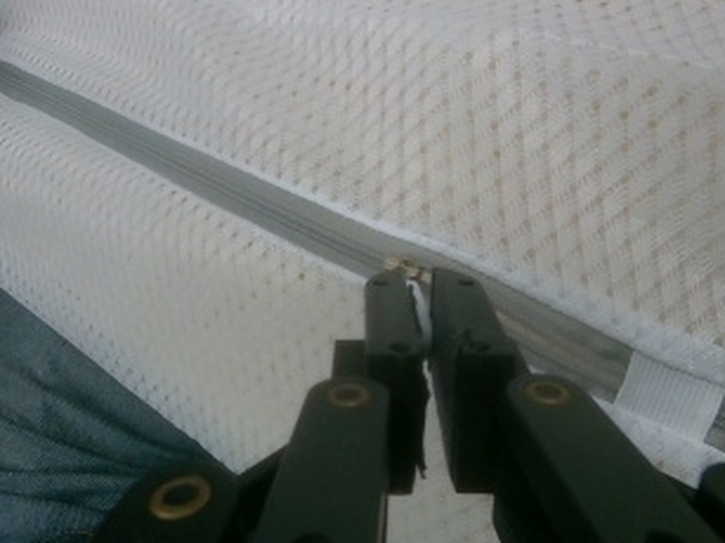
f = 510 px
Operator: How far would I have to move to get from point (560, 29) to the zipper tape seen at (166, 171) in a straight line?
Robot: Roughly 163 mm in a straight line.
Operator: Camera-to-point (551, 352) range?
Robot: About 146 mm from the camera.
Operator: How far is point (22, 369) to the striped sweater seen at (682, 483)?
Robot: This image doesn't seem to have a striped sweater in it.
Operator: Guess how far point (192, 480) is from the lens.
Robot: Looks like 58 mm.
